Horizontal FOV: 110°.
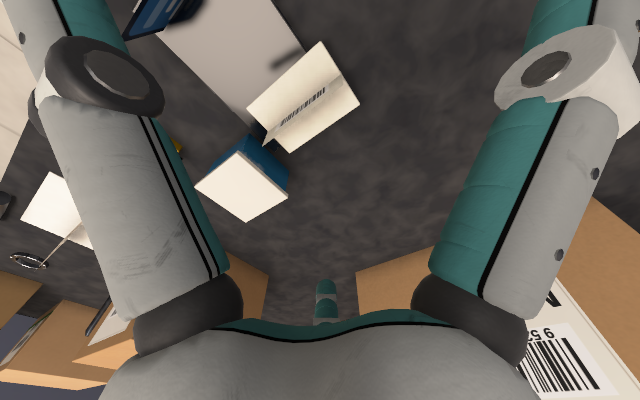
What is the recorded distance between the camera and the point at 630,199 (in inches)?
17.01

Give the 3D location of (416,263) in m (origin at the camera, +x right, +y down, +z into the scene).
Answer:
(0.229, 0.151, 0.541)

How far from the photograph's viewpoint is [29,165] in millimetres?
402

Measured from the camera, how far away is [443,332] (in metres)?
0.033

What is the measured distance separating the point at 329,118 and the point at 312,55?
0.080 m

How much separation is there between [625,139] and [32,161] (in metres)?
0.968

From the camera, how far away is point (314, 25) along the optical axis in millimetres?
260

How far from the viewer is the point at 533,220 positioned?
3.7cm

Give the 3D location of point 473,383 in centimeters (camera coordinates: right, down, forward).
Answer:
(1.9, 2.2, 2.8)

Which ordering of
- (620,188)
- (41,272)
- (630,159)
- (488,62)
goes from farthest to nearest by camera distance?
(41,272), (620,188), (630,159), (488,62)

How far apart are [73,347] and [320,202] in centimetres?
101.2

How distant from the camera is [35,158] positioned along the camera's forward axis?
0.392 m

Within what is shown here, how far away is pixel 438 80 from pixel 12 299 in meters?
1.184

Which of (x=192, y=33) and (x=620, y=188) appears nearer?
(x=192, y=33)

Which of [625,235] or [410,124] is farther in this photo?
[625,235]

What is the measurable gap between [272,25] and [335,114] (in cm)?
12.4

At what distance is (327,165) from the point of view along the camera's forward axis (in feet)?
1.283

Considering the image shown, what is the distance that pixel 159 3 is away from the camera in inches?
8.10

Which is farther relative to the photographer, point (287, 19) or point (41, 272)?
point (41, 272)

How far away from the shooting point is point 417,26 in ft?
0.848

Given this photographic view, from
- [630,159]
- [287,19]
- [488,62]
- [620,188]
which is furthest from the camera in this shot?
[620,188]

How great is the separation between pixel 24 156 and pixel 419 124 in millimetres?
655

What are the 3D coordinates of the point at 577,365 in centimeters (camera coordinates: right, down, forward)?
(35.6, 22.9, 31.5)
